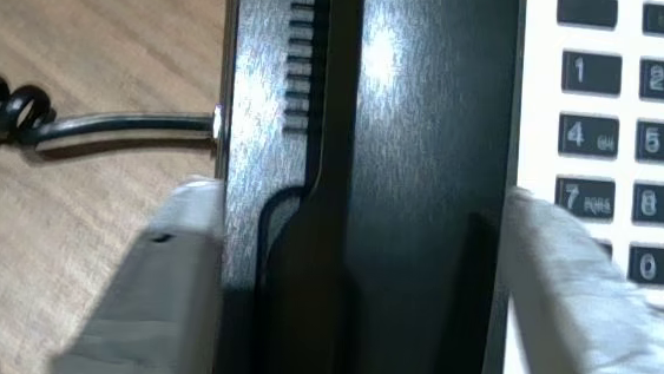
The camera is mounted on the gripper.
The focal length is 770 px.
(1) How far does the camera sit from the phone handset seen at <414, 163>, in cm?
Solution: 14.9 cm
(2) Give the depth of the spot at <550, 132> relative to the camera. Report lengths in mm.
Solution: 188 mm
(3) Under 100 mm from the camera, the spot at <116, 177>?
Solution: no
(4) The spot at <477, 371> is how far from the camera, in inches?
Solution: 5.9 in
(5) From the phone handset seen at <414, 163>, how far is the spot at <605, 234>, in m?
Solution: 0.068 m
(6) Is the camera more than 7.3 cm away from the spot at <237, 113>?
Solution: yes
